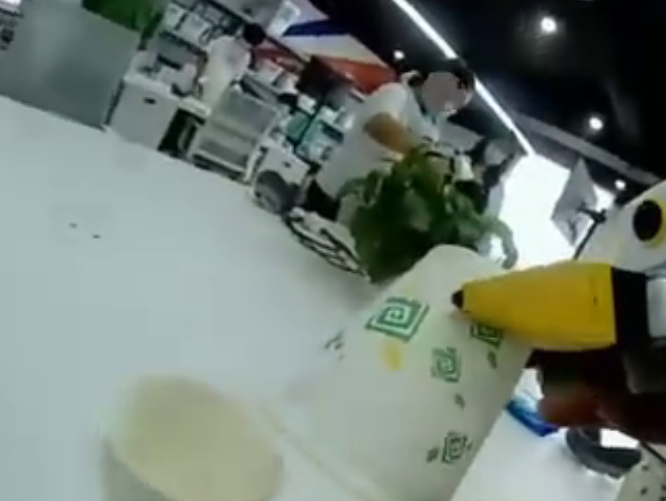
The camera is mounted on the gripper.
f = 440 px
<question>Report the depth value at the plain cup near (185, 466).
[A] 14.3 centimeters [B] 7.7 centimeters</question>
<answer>[A]</answer>
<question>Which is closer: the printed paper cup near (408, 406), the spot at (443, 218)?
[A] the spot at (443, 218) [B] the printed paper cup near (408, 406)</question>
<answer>[B]</answer>
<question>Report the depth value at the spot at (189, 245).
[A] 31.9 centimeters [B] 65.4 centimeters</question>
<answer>[B]</answer>
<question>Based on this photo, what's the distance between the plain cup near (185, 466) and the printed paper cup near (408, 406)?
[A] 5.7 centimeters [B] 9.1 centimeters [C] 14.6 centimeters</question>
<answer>[B]</answer>
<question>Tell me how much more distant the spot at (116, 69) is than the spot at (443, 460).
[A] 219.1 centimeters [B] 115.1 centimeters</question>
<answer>[B]</answer>
